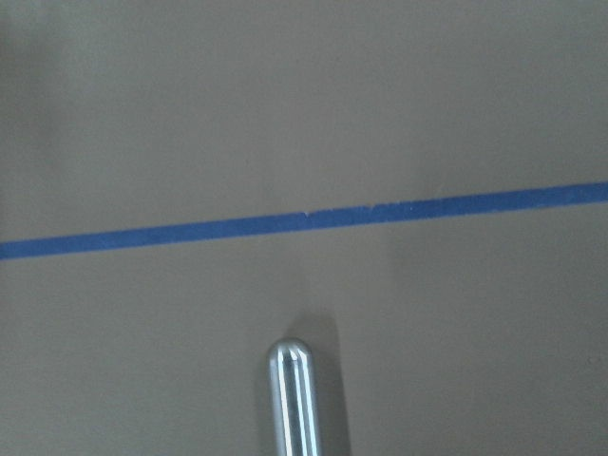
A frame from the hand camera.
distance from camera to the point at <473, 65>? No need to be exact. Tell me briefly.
I'd say 23 cm.

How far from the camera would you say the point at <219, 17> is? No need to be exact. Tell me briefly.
The point at <219, 17> sits about 24 cm away.

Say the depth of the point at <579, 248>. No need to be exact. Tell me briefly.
It's about 22 cm away.

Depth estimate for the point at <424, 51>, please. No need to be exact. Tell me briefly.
The camera is 23 cm from the point at <424, 51>.

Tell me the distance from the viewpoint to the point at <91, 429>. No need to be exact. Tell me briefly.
25 cm or so.

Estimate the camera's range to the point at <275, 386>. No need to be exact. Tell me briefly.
Depth: 23 cm.

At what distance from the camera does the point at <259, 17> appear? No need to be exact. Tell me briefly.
About 24 cm from the camera.

